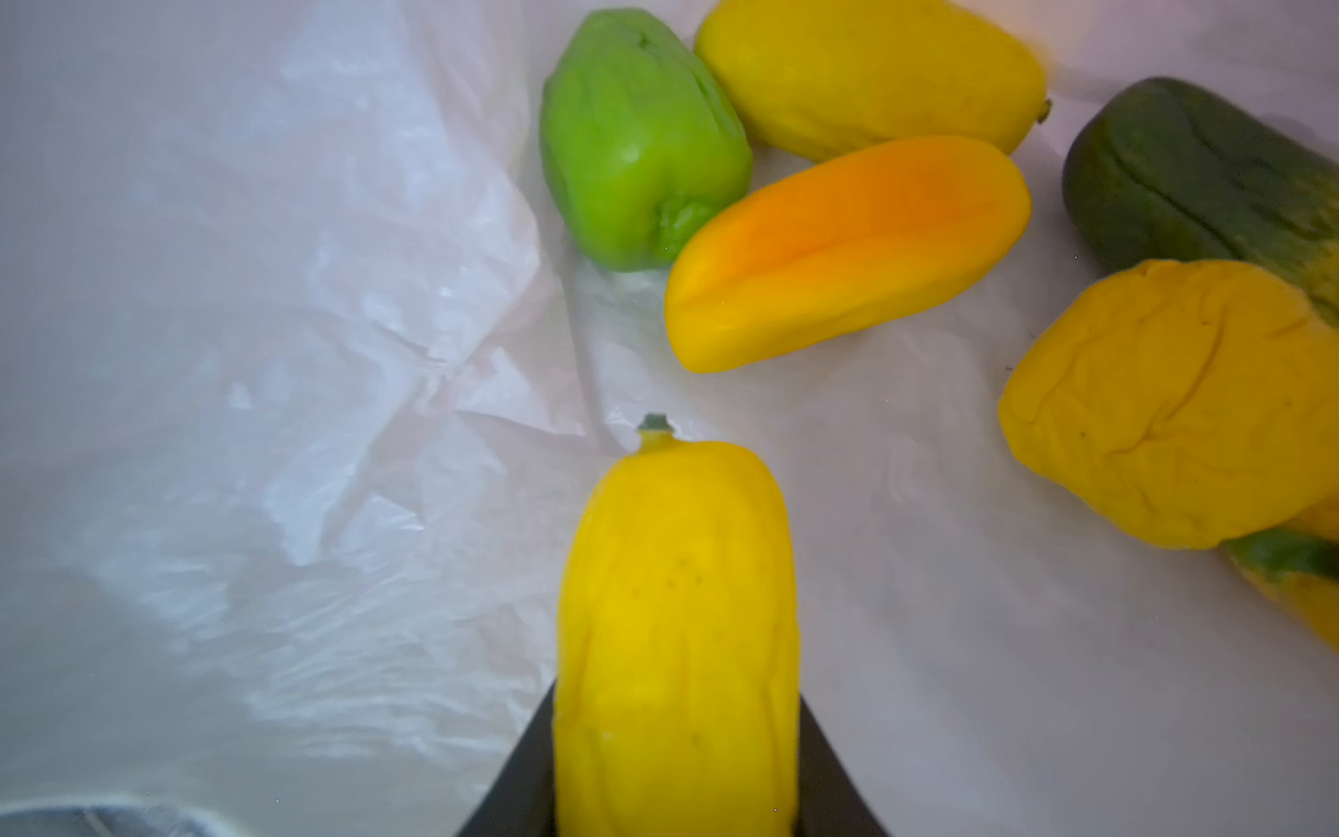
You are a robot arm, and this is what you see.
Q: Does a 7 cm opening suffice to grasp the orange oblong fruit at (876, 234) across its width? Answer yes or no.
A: Yes
